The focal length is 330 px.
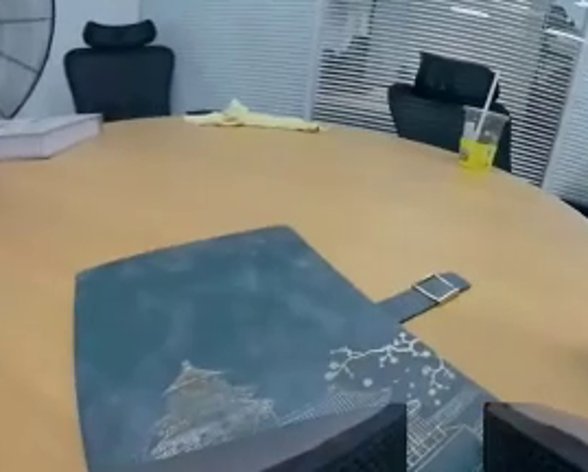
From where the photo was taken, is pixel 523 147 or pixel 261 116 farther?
pixel 523 147

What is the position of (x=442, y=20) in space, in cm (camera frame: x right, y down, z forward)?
(50.9, -87.4, 108.2)

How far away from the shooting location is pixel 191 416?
0.125 metres

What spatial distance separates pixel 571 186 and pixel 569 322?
1.307 meters

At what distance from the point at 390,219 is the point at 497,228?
0.125 metres

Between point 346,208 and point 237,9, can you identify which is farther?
point 237,9

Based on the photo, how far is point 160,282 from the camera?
0.199 m

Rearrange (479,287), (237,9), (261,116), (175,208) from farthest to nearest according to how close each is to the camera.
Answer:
(237,9) → (261,116) → (175,208) → (479,287)

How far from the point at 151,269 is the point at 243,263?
55mm

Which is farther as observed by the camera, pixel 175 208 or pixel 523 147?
pixel 523 147

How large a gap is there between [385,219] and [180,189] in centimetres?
22.6

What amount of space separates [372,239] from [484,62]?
1.232m

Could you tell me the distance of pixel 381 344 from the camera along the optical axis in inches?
5.99

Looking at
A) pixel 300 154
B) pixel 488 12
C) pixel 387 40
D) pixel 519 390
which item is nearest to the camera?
pixel 519 390

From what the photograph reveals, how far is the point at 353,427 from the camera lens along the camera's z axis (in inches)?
3.27

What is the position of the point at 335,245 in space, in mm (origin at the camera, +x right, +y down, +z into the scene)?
(33, 8, 270)

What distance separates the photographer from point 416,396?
12.3cm

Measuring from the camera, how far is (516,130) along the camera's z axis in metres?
1.091

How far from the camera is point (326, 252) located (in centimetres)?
25.9

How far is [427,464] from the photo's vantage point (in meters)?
0.096

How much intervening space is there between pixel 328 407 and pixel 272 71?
61.11 inches

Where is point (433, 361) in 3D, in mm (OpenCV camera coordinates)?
(61, 60, 138)

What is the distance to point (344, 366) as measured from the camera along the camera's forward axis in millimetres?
141
